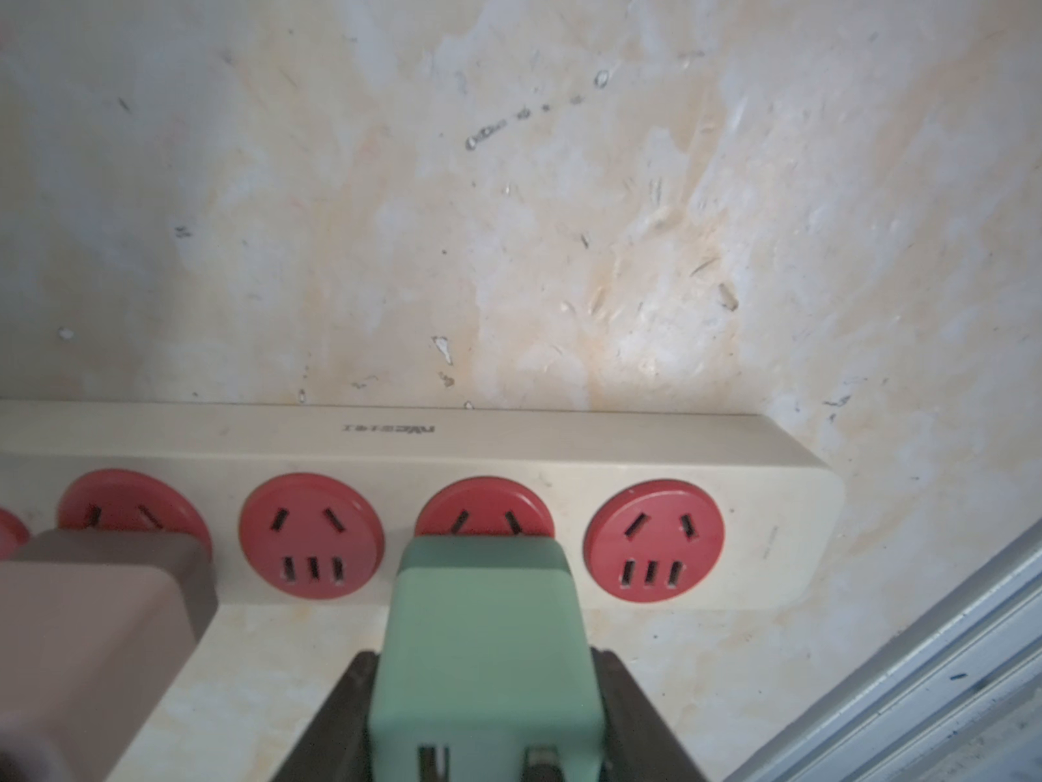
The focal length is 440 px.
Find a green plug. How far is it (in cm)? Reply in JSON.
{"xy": [484, 629], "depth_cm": 8.3}
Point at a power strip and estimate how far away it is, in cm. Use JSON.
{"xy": [507, 447], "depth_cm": 11.0}
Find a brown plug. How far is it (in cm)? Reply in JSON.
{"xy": [55, 623], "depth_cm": 8.6}
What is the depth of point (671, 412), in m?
0.133
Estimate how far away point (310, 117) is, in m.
0.102
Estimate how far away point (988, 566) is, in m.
0.159
